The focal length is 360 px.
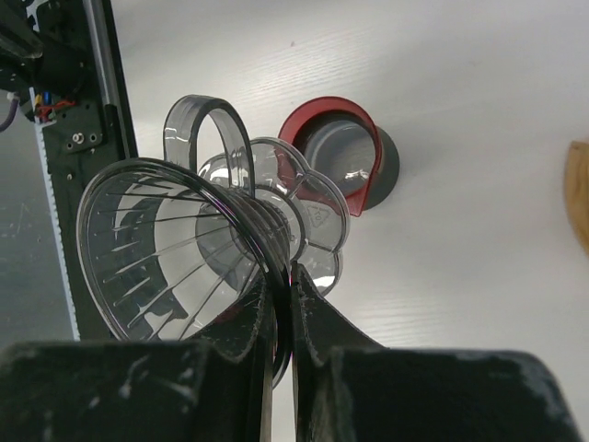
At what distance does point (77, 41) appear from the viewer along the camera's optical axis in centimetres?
45.3

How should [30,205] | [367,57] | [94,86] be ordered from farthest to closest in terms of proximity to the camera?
[30,205] → [94,86] → [367,57]

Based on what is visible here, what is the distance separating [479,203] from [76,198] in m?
0.484

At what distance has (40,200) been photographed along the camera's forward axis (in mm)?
504

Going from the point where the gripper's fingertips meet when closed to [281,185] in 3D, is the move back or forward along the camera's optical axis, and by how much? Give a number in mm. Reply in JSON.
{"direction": "forward", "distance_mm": 36}

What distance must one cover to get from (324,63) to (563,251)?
0.287 meters

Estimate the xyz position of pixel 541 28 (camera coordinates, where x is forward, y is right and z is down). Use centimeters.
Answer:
(31.2, 21.6, -17.1)

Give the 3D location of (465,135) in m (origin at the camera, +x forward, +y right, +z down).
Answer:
(0.335, 0.160, -0.082)

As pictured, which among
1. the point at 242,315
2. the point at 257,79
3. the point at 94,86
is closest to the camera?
the point at 242,315

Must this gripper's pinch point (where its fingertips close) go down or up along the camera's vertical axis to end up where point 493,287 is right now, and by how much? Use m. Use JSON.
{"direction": "down", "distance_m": 0.040}

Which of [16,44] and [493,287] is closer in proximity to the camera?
[493,287]

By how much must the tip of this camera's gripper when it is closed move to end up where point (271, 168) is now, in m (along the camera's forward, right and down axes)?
(0.037, -0.008, -0.049)

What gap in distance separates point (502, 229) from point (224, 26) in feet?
1.184

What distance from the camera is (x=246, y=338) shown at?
0.077 m

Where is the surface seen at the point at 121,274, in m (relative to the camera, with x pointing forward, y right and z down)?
(0.172, -0.083, 0.024)

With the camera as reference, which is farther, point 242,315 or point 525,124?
point 525,124

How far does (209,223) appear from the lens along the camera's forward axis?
0.604ft

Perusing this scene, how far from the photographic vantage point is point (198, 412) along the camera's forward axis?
0.098 feet

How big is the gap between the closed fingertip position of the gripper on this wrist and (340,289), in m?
0.242

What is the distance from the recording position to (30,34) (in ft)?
1.243

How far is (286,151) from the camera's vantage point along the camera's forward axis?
18.8 cm

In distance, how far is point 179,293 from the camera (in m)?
0.184

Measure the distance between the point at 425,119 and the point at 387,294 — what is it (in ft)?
0.576

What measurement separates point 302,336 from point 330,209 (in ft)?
0.391

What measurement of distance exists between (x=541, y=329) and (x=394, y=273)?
0.138 metres

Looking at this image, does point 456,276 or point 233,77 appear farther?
point 233,77

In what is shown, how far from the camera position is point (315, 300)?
0.340 feet
